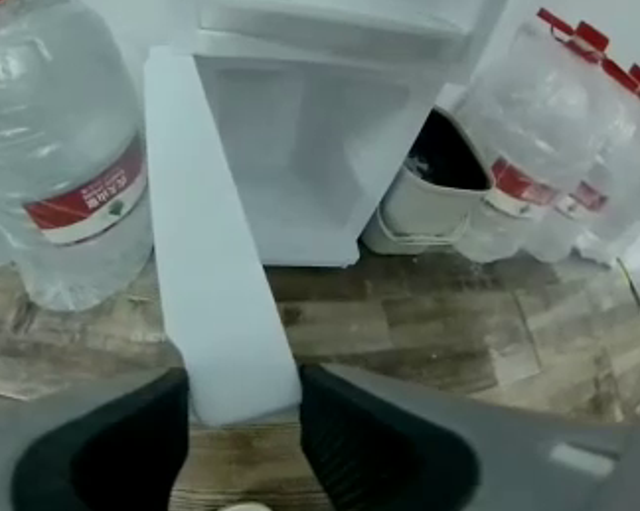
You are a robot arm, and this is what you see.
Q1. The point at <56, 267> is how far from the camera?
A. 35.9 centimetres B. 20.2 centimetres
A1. A

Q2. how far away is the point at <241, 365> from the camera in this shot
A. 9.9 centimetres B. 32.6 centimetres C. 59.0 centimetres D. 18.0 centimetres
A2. A

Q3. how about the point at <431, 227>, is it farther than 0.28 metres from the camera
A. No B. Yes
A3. B

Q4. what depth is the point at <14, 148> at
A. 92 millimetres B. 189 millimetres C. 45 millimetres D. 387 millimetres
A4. B

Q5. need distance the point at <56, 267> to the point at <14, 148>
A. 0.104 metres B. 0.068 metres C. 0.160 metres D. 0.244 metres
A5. D

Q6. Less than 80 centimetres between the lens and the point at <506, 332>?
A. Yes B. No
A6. A

